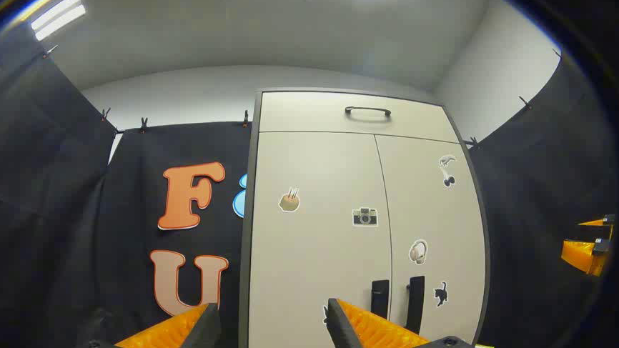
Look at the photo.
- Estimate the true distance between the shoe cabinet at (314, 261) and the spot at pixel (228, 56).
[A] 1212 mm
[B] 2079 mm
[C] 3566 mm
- [B] 2079 mm
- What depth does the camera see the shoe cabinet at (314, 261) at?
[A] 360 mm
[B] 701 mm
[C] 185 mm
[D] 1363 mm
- [A] 360 mm
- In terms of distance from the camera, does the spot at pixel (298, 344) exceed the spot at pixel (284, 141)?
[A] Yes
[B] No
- [B] No
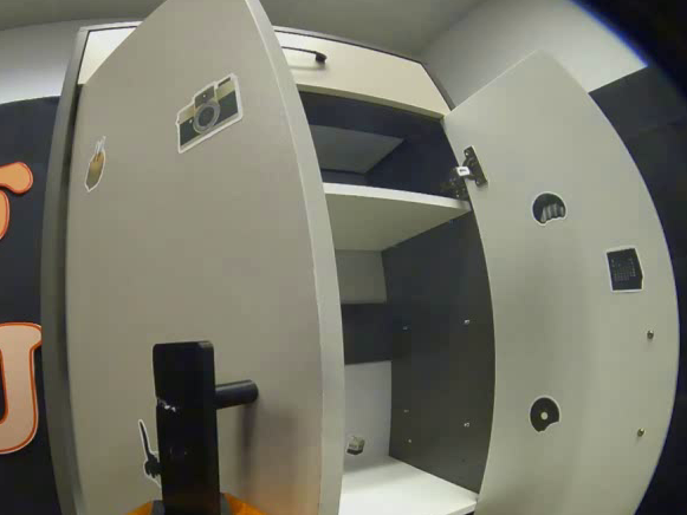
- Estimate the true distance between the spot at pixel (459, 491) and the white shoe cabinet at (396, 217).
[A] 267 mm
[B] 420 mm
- [B] 420 mm
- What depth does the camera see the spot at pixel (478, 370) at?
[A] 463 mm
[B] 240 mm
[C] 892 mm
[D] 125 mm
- [A] 463 mm
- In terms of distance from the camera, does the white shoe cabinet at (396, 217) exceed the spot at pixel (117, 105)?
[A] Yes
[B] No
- [A] Yes
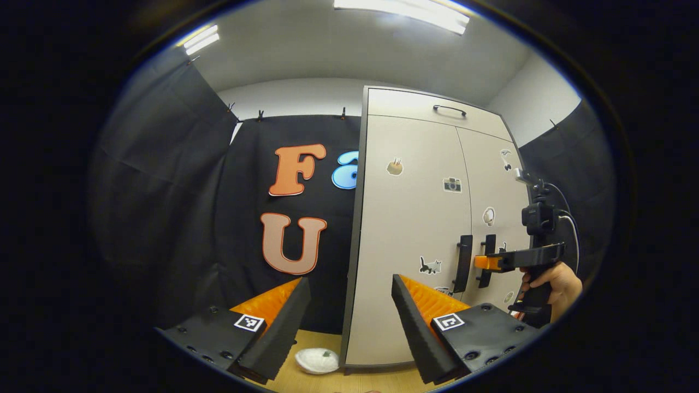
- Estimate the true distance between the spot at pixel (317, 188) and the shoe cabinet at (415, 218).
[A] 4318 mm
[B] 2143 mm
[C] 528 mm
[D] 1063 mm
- [C] 528 mm
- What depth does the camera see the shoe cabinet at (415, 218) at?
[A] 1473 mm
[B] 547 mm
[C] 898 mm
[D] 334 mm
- [D] 334 mm
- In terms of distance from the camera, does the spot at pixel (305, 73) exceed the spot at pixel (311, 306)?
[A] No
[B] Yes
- [B] Yes
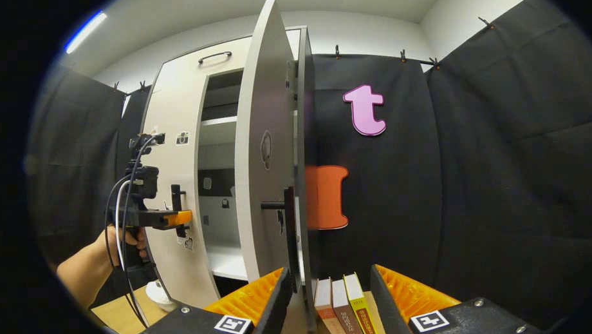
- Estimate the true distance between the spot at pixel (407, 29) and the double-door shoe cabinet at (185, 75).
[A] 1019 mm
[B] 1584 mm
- [B] 1584 mm
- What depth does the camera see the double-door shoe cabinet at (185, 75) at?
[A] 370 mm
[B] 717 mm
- [A] 370 mm
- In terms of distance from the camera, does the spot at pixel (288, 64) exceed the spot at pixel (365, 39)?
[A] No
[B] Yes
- [A] No
